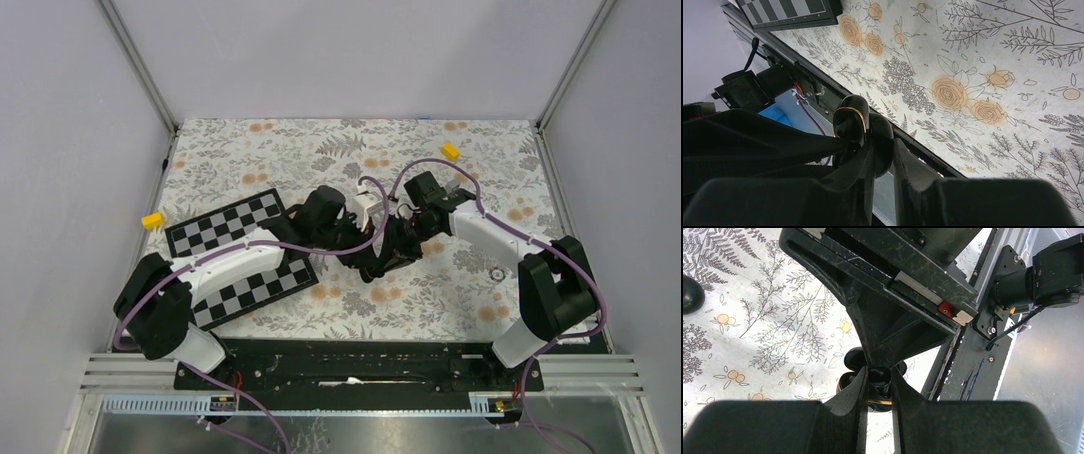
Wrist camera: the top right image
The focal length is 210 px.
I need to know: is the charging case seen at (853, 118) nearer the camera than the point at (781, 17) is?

yes

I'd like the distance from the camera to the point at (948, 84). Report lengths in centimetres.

20.8 centimetres

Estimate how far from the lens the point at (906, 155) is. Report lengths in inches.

4.0 inches

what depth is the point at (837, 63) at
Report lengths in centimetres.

32.8 centimetres

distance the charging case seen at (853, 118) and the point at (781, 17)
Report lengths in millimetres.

278 millimetres

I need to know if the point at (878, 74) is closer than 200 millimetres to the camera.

no

